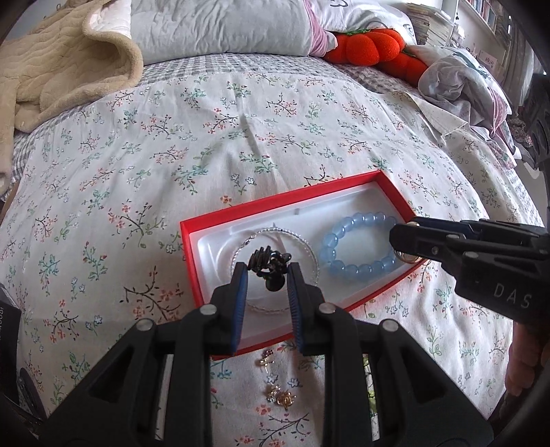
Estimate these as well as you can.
Prompt: Camera-to-bed seen at (241, 120) range?
A: 1.192 m
B: 0.619 m
C: 0.321 m
D: 0.167 m
Response: C: 0.321 m

Prompt: am i right that the red box seen at (241, 210) is further from camera than the black hair clip seen at (269, 265)
A: Yes
B: No
Response: A: Yes

Prompt: What depth does the camera see the spot at (168, 251) at?
A: 0.175 m
B: 0.307 m
Response: A: 0.175 m

Prompt: Checking: how far is the spot at (382, 249) from my camera right now?
A: 0.079 m
B: 0.042 m
C: 0.146 m
Response: C: 0.146 m

Prompt: Camera-wise, the spot at (339, 266) or the spot at (176, 113), which is closer?
A: the spot at (339, 266)
B: the spot at (176, 113)
Response: A: the spot at (339, 266)

